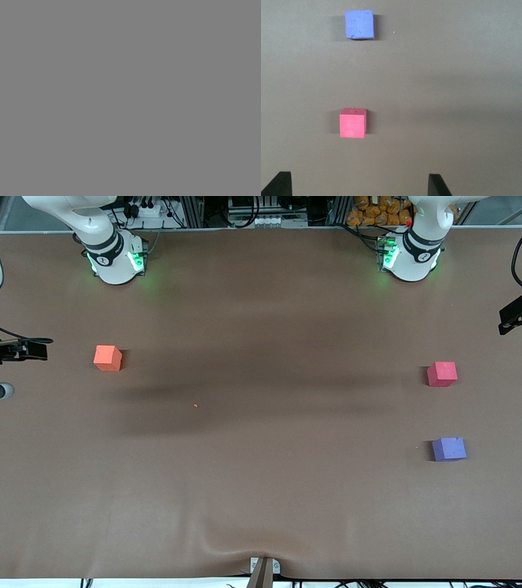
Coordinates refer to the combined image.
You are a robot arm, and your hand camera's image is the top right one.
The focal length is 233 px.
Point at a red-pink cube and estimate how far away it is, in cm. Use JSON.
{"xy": [353, 123], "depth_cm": 56.5}
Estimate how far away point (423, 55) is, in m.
0.58
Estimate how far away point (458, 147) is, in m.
0.63
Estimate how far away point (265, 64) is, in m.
0.60
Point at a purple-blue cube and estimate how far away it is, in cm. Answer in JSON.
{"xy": [360, 24], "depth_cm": 51.5}
